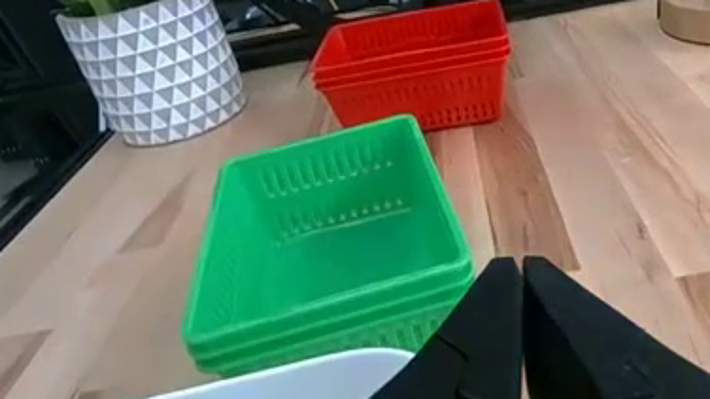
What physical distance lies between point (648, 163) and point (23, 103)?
0.748 m

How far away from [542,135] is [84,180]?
15.85 inches

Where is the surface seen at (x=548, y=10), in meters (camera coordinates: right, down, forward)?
(0.230, -0.225, 0.694)

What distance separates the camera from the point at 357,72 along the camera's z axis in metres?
0.464

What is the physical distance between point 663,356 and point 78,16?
2.069ft

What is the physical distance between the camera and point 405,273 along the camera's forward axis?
1.164 ft

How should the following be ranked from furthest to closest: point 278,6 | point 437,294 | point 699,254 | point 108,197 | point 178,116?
point 278,6, point 178,116, point 108,197, point 699,254, point 437,294

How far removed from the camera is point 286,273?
1.278 feet

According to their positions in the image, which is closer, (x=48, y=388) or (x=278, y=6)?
(x=48, y=388)

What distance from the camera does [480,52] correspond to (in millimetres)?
445

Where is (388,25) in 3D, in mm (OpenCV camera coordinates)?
(31, -156, 549)

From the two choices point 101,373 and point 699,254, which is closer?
point 699,254

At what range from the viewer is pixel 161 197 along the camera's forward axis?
521 millimetres

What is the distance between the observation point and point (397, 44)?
0.555 meters

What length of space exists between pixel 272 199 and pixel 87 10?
0.309 meters

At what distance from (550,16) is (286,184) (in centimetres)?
41.6

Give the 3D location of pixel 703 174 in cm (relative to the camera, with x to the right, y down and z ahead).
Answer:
(22.0, -1.5, 35.6)

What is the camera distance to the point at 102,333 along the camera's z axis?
1.265 feet

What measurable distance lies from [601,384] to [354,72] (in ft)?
1.382

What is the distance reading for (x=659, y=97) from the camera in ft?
1.476

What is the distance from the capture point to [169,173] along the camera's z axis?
0.558 m

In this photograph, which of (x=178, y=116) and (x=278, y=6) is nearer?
(x=178, y=116)

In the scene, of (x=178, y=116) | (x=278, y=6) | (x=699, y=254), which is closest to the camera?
(x=699, y=254)
